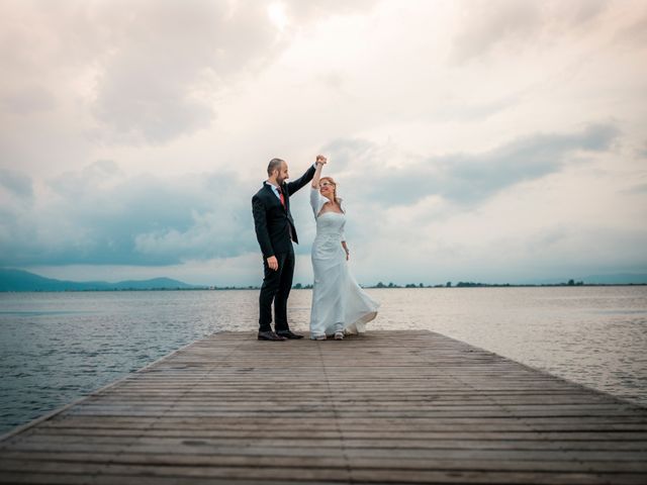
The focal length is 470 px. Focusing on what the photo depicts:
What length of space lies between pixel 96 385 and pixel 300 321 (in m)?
23.9

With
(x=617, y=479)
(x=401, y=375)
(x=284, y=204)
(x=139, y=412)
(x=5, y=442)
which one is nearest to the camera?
(x=617, y=479)

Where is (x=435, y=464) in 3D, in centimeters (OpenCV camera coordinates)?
(58, 116, 246)

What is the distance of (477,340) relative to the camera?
26.5m

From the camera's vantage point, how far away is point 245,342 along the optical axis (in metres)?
7.57

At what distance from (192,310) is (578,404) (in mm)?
63605

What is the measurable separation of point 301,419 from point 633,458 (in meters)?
1.95

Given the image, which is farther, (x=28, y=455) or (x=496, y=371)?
(x=496, y=371)

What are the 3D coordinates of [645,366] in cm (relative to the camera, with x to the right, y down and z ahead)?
(1148, 441, 1686)

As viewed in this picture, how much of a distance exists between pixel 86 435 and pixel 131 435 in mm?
280

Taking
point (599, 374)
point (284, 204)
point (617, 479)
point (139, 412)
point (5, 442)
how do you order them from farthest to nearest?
point (599, 374) → point (284, 204) → point (139, 412) → point (5, 442) → point (617, 479)

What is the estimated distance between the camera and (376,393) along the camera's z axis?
13.2 feet

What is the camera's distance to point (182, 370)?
17.0 feet

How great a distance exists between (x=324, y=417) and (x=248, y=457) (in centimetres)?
84

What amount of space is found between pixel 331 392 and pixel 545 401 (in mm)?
1717

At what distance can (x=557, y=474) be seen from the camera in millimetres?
2340

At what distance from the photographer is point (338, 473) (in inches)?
92.4

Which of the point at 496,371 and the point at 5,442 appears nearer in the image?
the point at 5,442

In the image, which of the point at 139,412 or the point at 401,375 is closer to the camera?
the point at 139,412

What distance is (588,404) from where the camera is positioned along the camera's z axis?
3.62 meters

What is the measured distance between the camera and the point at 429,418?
328 centimetres

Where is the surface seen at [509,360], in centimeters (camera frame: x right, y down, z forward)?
(227, 144, 579)

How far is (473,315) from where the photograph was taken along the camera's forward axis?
1977 inches
